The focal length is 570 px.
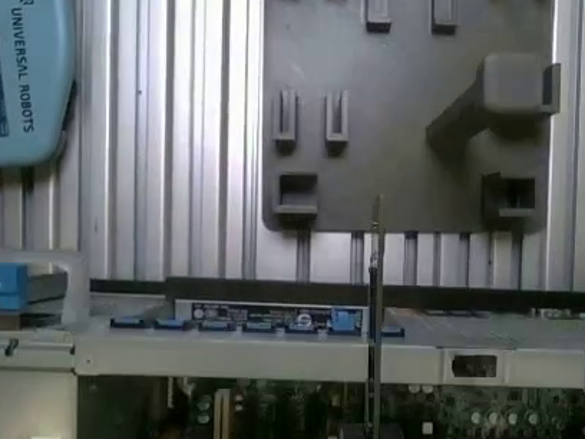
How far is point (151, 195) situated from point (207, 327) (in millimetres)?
168

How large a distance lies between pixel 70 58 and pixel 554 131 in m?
0.34

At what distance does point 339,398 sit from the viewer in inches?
15.21

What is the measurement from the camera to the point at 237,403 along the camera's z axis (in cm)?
37.8

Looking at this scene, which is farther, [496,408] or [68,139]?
[68,139]

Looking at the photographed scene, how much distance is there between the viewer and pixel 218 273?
1.352 feet

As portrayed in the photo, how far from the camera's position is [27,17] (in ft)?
1.27

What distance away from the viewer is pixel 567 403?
0.38m

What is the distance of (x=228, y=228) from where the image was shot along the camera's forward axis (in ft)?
1.36

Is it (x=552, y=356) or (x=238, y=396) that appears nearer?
(x=552, y=356)

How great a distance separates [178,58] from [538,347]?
0.31 meters

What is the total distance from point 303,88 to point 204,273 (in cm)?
15.0

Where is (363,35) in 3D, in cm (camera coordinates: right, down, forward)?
(5.1, -13.1, 41.1)

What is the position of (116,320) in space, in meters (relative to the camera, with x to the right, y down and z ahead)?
(-0.081, 0.047, 0.264)

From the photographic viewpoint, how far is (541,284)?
409mm

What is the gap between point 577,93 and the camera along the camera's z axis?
416 millimetres

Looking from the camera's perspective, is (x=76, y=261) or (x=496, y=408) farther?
(x=496, y=408)
